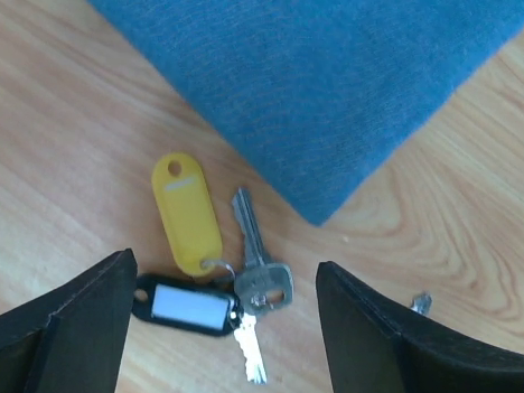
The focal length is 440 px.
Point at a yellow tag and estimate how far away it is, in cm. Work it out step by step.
Position in the image: (187, 212)
Edge pixels: (169, 154), (206, 276)
Apparent size = √((206 - 169)² + (276 - 154)²) = 127 px
Actual size ≈ 5.0 cm
Depth = focal length · actual size / apparent size = 440 · 5.0 / 127 = 17.3 cm
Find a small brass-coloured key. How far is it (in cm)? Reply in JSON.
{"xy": [249, 351], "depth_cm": 18.8}
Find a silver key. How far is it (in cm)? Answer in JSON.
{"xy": [249, 235], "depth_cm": 17.7}
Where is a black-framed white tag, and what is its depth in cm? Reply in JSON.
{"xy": [185, 308], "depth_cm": 17.8}
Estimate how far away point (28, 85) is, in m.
0.166
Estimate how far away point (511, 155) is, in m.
0.182
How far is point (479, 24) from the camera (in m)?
0.150
